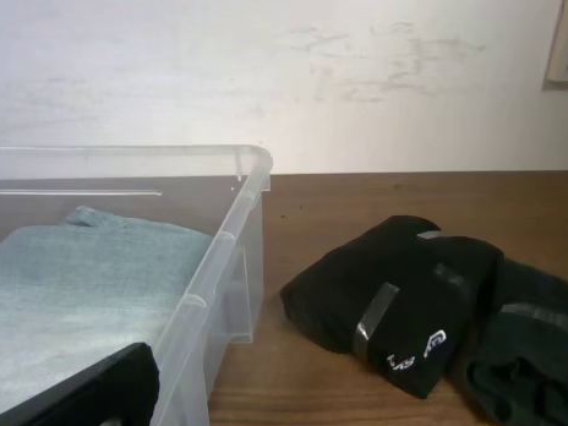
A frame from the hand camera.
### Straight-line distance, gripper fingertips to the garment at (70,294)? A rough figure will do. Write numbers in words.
twenty-seven centimetres

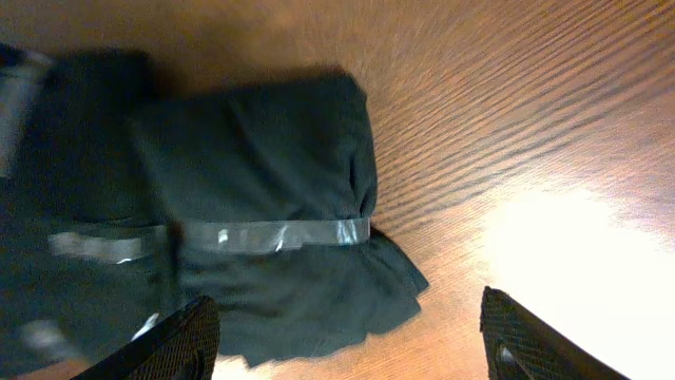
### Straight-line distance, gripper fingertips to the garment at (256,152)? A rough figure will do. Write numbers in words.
ten centimetres

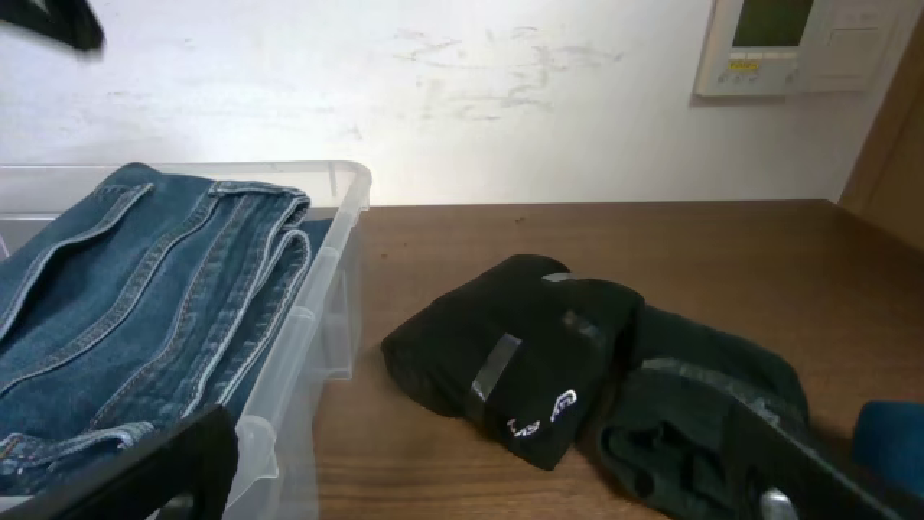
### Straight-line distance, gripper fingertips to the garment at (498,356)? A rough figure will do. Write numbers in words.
twenty-one centimetres

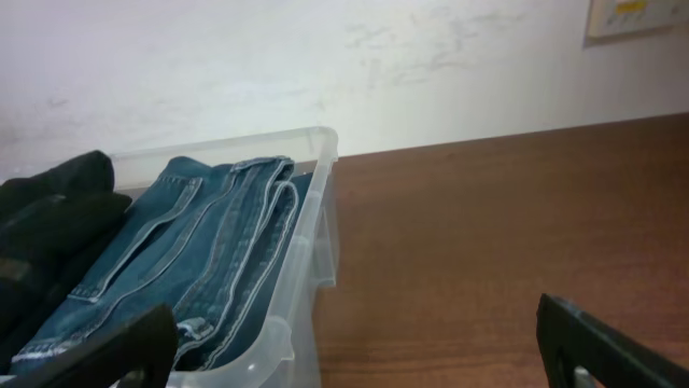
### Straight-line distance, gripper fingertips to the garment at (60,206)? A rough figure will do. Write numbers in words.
thirty-one centimetres

